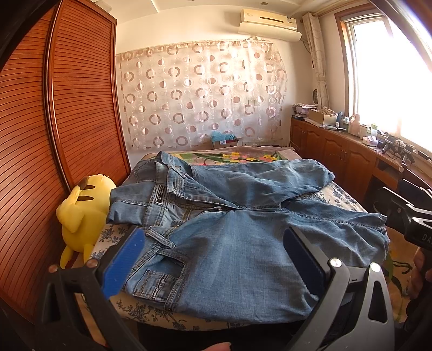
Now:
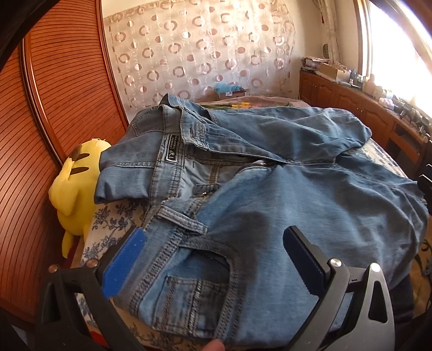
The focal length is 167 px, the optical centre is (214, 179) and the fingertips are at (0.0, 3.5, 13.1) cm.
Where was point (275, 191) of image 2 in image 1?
[221, 226]
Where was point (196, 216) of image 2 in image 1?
[169, 237]
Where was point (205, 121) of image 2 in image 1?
[185, 176]
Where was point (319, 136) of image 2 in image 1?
[271, 187]
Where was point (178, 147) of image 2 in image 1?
[164, 194]
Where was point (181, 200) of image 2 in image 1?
[161, 227]
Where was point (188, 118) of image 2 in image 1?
[172, 175]
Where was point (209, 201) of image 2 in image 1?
[177, 229]
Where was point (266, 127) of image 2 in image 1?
[231, 182]
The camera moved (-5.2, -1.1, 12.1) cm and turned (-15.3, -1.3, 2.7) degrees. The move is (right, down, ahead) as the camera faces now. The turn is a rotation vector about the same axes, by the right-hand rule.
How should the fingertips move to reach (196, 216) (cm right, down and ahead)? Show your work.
Match in image 1: (169, 237)
Lens distortion: too large to triangulate
Depth by eye ~ 18.1 cm
Right of the camera = (x - centre x) * depth / focal length = (196 - 214) * 18.1 / 167 = -2.0 cm
Down from the camera = (y - centre y) * depth / focal length = (216 - 179) * 18.1 / 167 = 4.0 cm
From the fingertips = (right, down, depth) - fingertips = (-2.0, 4.0, 18.1) - (0.0, 3.5, 13.1) = (-2.0, 0.5, 5.0) cm
Between the fingers? no
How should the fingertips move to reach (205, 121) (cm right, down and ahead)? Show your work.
Match in image 1: (185, 176)
Lens distortion: small
Corrected for the turn = (185, 176) rotated by (15.3, 1.3, -2.7) degrees = (187, 132)
Disparity in x = 187 - 205 = -18 px
Pixels from centre = 187 - 214 = -27 px
Depth = (focal length * move right - pixels from centre * move ahead) / disparity = (167 * (-5.2) - (-27) * 12.1) / (-18) = (-868.4 - (-326.7)) / (-18) = -541.7 / (-18) = 30.1 cm
Right of the camera ~ -1.8 cm
Down from the camera ~ -11.1 cm
From the fingertips = (right, down, depth) - fingertips = (-1.8, -11.1, 30.1) - (0.0, 3.5, 13.1) = (-1.8, -14.6, 17.0) cm
Between the fingers? no
